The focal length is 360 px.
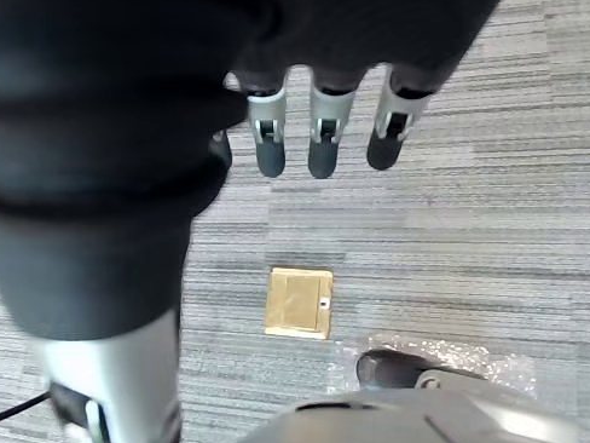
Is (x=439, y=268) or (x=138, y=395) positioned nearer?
(x=138, y=395)

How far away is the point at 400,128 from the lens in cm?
16.7

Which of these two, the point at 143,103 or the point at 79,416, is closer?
the point at 143,103

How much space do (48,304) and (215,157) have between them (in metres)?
0.044

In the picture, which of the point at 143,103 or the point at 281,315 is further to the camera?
the point at 281,315

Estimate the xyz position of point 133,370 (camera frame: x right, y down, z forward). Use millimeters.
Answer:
(-39, 36, 90)

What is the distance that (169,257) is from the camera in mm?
77

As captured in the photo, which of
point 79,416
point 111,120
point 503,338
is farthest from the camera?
point 503,338

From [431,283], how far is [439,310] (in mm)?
42

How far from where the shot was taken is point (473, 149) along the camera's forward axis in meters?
0.599

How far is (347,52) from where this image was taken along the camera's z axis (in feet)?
0.209

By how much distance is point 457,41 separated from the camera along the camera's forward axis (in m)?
0.067

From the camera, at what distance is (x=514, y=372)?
1.713ft

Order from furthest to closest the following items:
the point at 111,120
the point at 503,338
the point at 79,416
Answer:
the point at 503,338 > the point at 79,416 > the point at 111,120

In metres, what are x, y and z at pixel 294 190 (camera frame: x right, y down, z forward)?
(0.000, -0.053, 0.631)

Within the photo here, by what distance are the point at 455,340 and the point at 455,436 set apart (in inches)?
19.79

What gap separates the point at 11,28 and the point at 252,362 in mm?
606

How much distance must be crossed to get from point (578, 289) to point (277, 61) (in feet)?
2.100

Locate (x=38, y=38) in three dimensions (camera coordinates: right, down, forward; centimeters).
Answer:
(-2.3, -1.7, 3.4)

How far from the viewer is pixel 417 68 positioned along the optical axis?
0.245 ft

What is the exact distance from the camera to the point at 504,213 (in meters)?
0.569

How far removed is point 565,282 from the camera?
53.3 centimetres

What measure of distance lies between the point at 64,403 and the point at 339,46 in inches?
4.00
